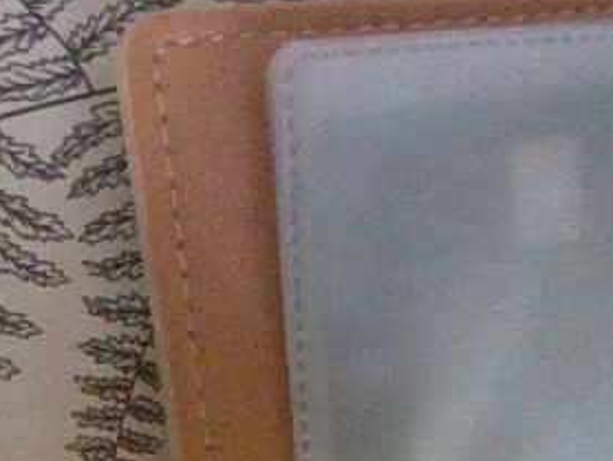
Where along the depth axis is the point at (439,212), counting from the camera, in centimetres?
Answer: 9 centimetres
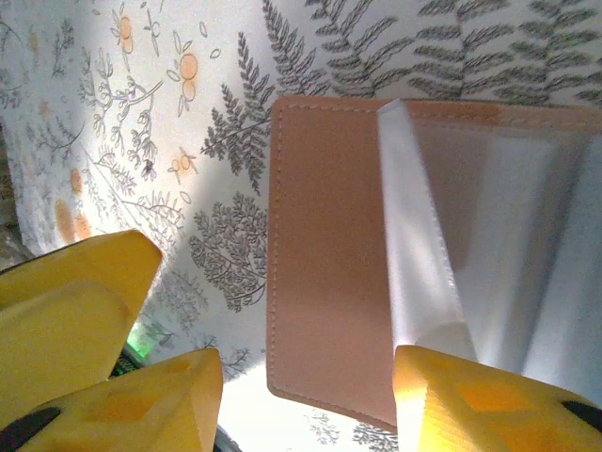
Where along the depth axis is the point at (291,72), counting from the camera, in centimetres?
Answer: 13 centimetres
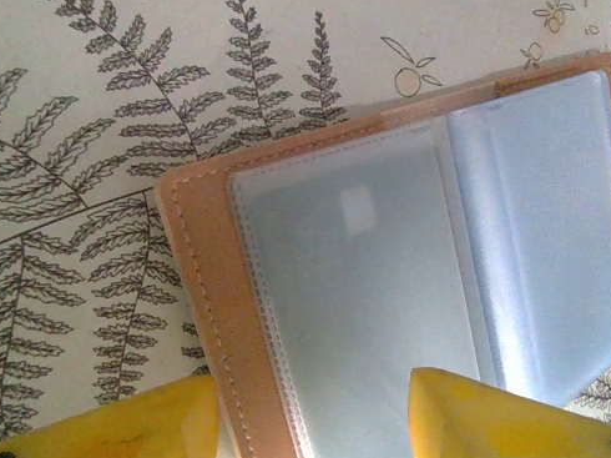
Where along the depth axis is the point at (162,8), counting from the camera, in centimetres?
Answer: 10 centimetres
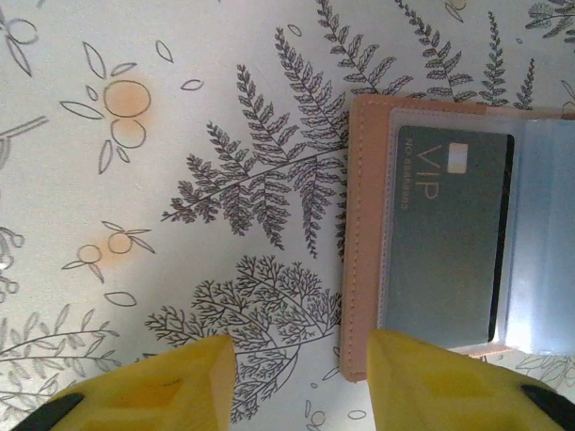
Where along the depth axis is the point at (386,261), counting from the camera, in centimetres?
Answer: 13 centimetres
